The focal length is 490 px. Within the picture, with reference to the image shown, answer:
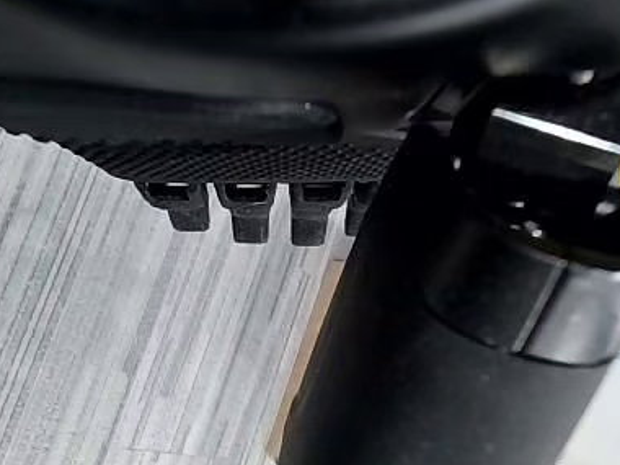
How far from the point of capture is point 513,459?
0.210ft

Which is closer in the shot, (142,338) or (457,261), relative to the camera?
(457,261)

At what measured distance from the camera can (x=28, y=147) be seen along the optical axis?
643 millimetres

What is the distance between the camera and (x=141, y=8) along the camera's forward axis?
0.164 ft

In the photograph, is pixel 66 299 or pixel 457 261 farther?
pixel 66 299

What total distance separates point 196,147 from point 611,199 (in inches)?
2.38

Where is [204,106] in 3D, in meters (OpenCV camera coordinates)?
(-0.013, -0.015, 0.062)

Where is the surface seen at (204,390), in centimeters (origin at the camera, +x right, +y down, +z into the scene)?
(-20.7, 31.5, 94.5)

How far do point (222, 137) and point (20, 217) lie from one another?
0.685m

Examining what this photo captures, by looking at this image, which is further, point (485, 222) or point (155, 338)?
point (155, 338)

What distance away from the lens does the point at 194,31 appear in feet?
0.170

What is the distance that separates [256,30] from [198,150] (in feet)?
0.126

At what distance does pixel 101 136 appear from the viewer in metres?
0.070

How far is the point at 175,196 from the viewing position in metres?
0.130

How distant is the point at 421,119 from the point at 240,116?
0.88 inches

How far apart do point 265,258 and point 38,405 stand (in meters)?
0.503

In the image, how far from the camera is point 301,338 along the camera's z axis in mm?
1178

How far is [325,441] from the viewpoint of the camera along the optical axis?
0.225 ft

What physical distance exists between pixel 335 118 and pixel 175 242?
820 millimetres

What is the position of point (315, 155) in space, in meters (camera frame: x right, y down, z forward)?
(0.001, -0.012, 0.083)

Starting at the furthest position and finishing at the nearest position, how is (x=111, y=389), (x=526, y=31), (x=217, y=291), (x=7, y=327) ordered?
(x=217, y=291) > (x=111, y=389) > (x=7, y=327) > (x=526, y=31)

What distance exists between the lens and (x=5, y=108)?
0.205 feet

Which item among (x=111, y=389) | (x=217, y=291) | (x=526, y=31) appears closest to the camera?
(x=526, y=31)
